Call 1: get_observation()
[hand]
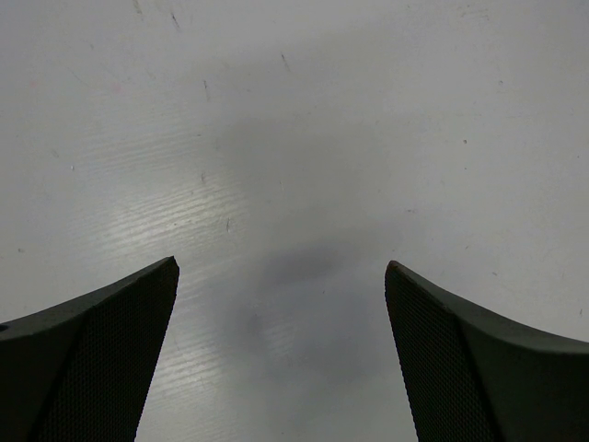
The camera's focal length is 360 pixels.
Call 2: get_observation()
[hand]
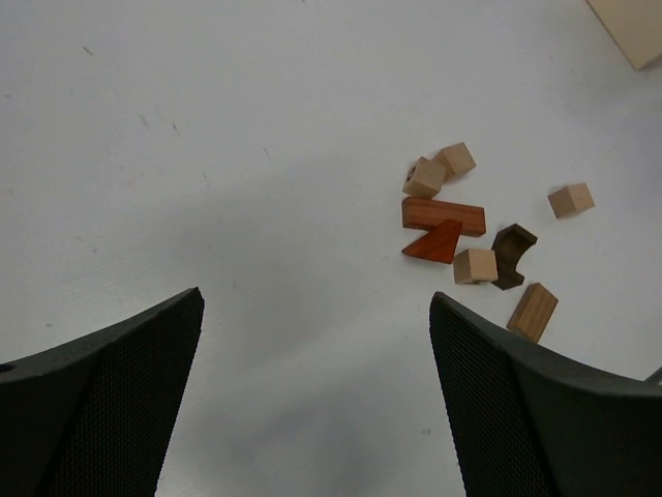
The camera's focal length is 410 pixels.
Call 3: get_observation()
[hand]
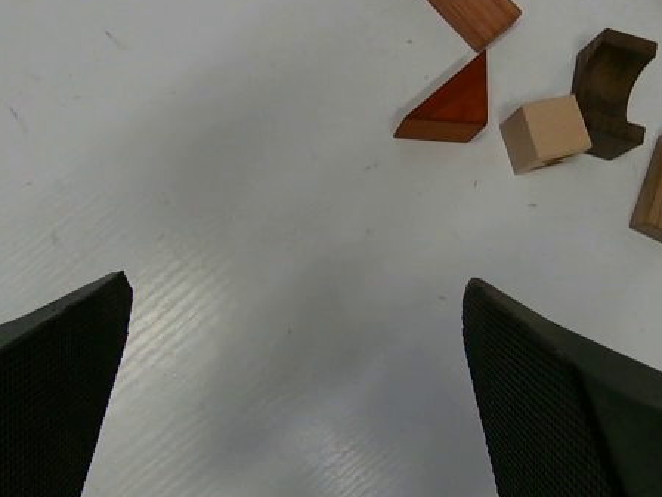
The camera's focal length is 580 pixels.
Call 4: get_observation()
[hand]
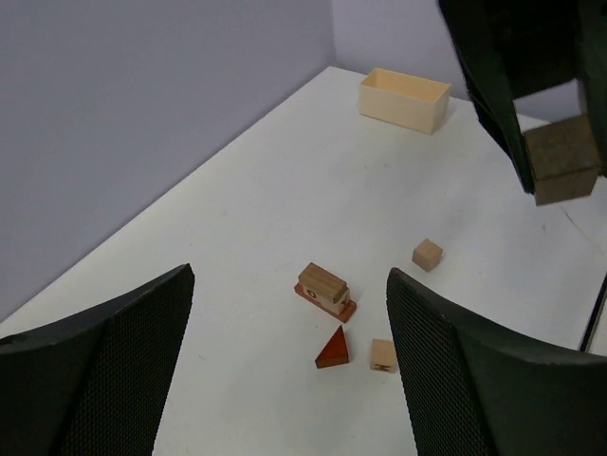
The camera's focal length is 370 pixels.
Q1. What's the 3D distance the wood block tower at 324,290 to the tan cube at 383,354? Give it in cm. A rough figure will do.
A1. 11

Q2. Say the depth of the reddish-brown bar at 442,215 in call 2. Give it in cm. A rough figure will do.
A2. 41

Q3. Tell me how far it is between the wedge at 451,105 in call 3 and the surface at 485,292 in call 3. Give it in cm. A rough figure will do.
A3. 17

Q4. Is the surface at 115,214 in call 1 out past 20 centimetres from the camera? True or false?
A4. true

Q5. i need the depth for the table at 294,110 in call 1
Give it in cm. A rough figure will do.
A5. 28

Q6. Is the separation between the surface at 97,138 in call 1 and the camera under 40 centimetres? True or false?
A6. true

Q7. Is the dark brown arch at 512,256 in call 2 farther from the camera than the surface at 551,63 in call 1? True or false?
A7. true

